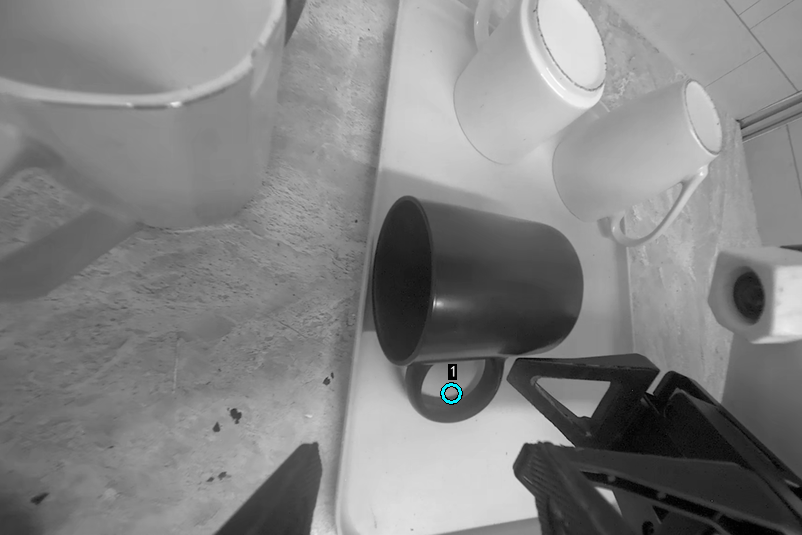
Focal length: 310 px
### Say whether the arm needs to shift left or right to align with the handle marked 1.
Right.

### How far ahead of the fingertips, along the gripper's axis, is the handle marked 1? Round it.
Something like 4 in.

